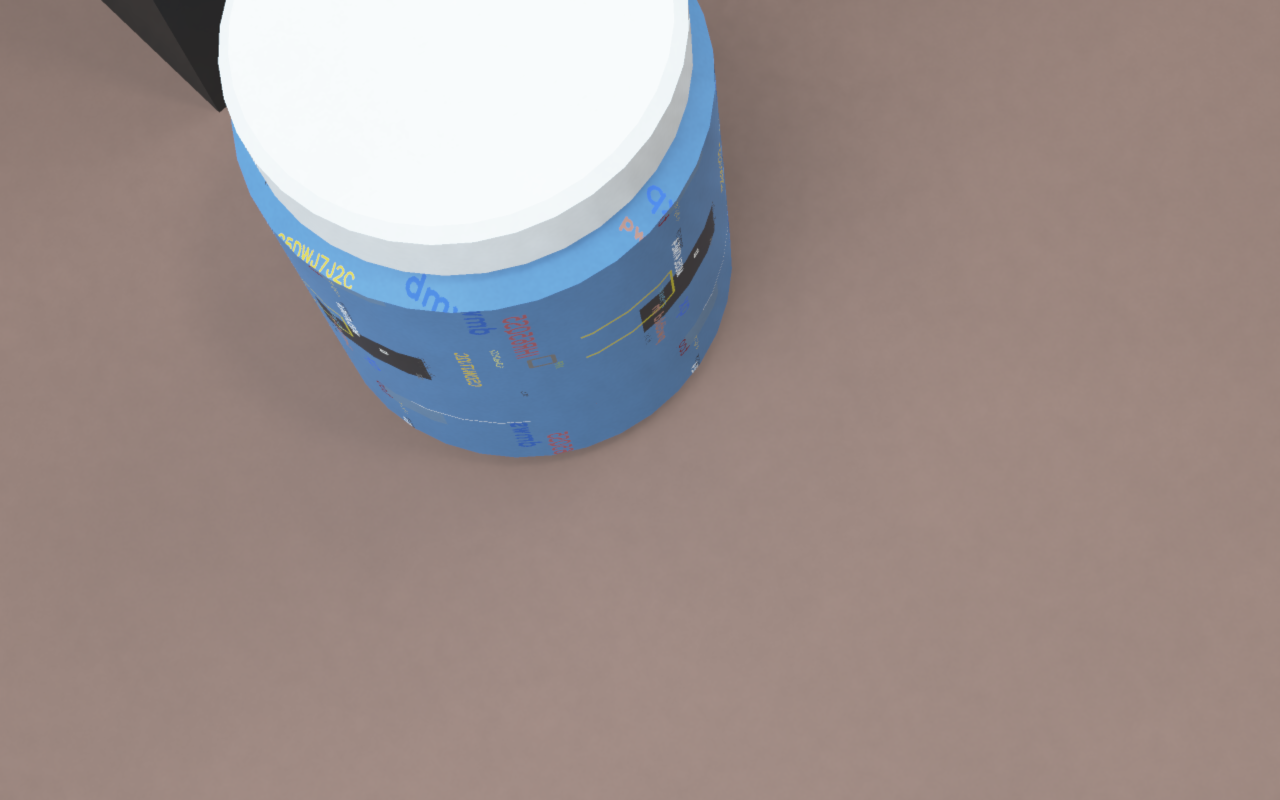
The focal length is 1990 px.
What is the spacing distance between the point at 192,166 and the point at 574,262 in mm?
130

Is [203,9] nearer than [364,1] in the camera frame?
No

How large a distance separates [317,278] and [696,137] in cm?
6.2

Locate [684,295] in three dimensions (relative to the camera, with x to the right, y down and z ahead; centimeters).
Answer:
(0.7, -1.8, 33.4)

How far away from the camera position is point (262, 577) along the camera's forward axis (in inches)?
14.42

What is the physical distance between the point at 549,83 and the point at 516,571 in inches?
4.26

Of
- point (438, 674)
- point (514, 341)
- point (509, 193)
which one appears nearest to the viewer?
point (509, 193)

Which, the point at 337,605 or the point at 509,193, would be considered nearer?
the point at 509,193

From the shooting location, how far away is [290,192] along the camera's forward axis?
286 millimetres

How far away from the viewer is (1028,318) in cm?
37.1

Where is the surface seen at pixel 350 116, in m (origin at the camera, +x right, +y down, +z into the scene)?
(-0.042, -0.041, 0.288)

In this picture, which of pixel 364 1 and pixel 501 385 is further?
pixel 501 385

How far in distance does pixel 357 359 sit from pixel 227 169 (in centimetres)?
7.0

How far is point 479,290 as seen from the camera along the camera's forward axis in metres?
0.296

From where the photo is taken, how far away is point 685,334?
1.141 feet

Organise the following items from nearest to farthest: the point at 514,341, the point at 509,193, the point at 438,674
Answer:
the point at 509,193, the point at 514,341, the point at 438,674

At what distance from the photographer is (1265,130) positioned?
380 mm

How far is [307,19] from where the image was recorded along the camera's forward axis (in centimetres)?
29.4

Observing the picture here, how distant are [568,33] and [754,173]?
102mm

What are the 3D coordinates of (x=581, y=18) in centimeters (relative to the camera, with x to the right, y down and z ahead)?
(-0.9, -5.6, 29.0)

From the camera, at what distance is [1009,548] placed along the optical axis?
1.170ft

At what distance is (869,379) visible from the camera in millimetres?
370

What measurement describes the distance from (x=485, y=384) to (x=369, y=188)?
0.175ft
